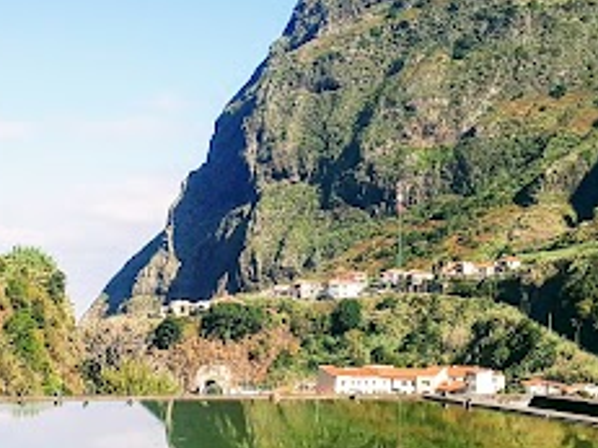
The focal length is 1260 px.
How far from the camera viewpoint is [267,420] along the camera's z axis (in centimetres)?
6236

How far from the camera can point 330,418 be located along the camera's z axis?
65.1 metres

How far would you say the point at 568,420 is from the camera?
63742 millimetres

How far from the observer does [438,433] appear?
54.7 meters

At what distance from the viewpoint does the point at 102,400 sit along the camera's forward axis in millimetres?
78453

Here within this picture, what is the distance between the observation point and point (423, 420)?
64101mm

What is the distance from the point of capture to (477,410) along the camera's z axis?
246ft

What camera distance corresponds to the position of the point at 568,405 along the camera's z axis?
70.8 m

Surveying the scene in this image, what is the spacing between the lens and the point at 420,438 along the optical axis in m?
51.6
